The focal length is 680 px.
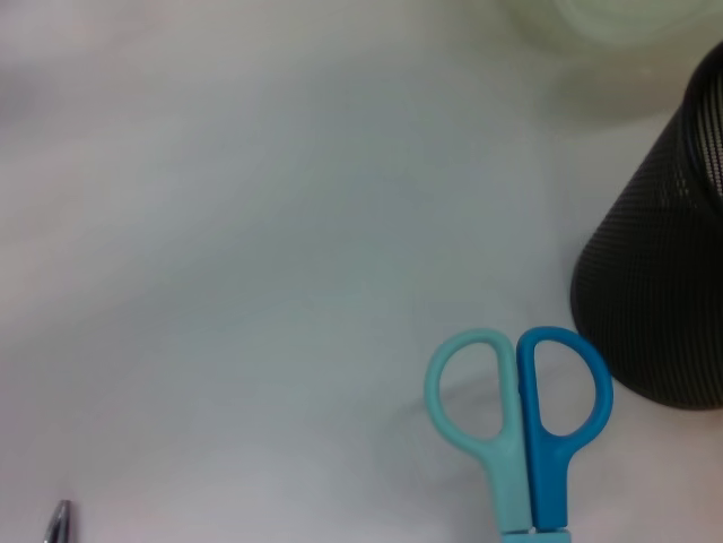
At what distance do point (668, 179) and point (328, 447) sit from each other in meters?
0.138

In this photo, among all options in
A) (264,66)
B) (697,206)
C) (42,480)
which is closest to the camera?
(697,206)

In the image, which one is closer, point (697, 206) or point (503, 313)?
point (697, 206)

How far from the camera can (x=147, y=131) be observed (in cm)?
29.0

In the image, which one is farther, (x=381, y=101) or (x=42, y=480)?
(x=381, y=101)

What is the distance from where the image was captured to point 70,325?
255mm

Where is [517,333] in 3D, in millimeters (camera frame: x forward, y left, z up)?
(255, -55, -22)

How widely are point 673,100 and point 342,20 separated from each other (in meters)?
0.151

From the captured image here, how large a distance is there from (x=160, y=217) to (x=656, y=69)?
0.732ft

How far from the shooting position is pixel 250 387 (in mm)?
246

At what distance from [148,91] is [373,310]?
0.461 ft

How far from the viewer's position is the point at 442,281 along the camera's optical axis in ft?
0.865

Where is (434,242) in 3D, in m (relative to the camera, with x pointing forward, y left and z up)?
(0.270, -0.026, 0.012)

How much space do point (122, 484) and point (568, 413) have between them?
0.509 ft

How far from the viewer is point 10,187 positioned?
0.914ft

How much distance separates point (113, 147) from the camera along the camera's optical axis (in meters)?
0.287

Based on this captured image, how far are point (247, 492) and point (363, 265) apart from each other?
0.093m

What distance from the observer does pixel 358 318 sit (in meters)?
0.257

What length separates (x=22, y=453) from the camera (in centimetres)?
23.6

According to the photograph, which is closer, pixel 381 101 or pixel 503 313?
pixel 503 313

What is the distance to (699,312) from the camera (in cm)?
18.5

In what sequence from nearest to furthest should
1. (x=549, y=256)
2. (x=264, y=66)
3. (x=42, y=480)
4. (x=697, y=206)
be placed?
(x=697, y=206) → (x=42, y=480) → (x=549, y=256) → (x=264, y=66)

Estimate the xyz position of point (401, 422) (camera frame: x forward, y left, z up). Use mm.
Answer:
(241, -11, -52)
